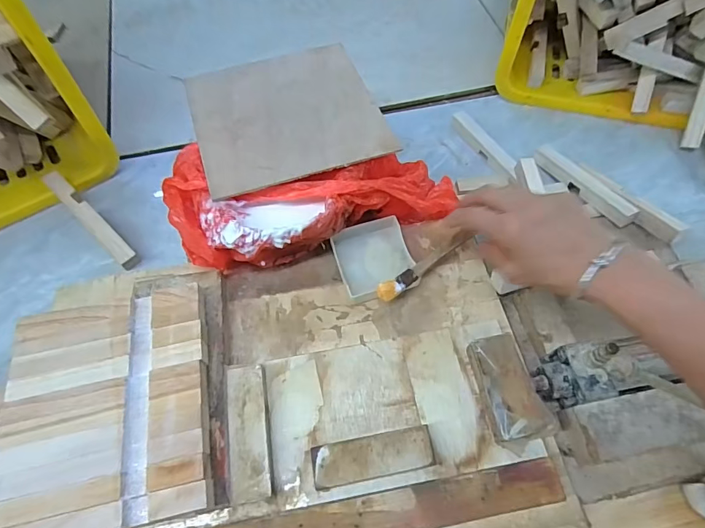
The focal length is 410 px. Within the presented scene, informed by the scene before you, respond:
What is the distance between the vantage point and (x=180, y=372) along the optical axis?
32.6cm

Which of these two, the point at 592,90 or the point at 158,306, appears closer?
the point at 158,306

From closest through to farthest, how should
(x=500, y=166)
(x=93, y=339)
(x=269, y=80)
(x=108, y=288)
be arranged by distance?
1. (x=93, y=339)
2. (x=108, y=288)
3. (x=269, y=80)
4. (x=500, y=166)

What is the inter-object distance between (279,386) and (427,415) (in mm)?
126

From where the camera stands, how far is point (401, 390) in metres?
0.352

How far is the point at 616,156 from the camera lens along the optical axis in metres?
0.538

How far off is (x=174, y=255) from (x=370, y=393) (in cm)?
27.1

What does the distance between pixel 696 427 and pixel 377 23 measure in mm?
661

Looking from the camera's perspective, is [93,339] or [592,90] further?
[592,90]

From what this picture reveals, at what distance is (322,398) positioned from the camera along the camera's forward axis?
34.9cm

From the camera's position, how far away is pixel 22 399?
0.320 m

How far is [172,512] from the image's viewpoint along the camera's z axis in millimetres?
282

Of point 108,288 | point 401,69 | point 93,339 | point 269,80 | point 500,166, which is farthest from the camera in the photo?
point 401,69

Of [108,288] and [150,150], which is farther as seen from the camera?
[150,150]

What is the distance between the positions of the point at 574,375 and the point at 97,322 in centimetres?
39.3

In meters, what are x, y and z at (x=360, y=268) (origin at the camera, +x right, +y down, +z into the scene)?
(0.008, 0.004, 0.404)

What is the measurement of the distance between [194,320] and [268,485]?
0.142m

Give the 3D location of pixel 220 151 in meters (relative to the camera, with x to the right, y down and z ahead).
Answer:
(-0.124, -0.105, 0.389)

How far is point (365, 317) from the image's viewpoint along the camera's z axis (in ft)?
1.271

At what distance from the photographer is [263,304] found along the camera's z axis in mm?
394

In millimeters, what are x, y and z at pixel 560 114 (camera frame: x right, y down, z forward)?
(286, -205, 568)

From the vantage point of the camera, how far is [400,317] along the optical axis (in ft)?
1.270

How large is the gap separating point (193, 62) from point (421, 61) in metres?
0.343
